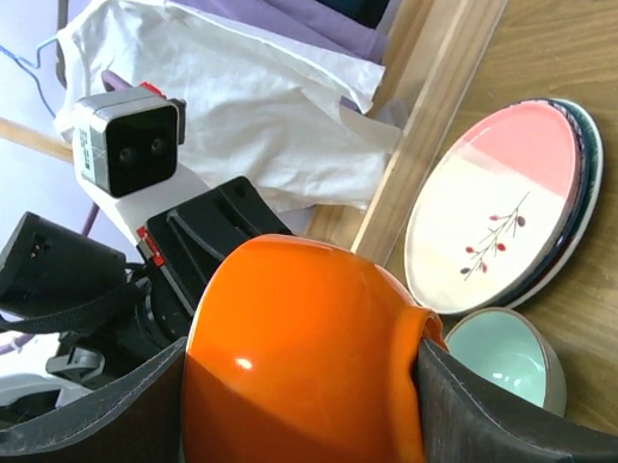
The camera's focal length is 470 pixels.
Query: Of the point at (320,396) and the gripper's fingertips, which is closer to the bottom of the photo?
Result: The point at (320,396)
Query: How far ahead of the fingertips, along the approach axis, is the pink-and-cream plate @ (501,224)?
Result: 219 mm
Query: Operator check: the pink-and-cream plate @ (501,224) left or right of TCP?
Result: Right
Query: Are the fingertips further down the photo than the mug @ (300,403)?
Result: No
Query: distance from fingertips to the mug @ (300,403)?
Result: 30 mm
